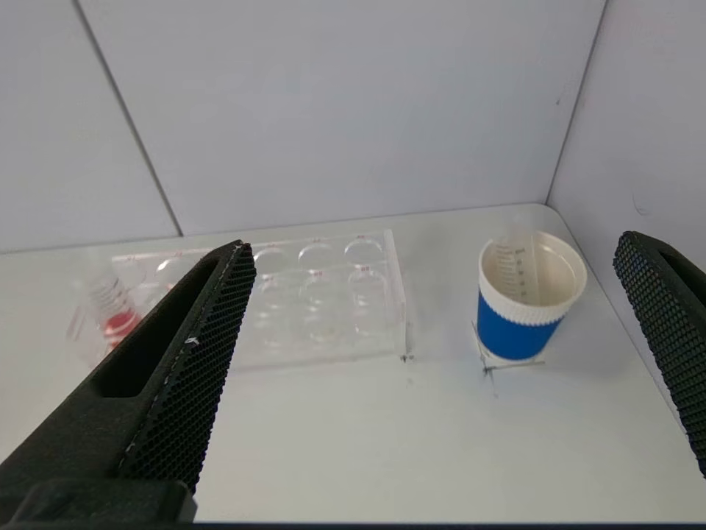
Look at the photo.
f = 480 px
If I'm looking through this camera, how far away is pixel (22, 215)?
482 mm.
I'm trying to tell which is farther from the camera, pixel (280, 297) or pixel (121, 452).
It's pixel (280, 297).
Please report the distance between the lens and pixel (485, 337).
Its depth is about 377 mm.
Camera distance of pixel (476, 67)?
That's 407 mm.
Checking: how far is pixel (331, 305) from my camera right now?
Around 403 mm.
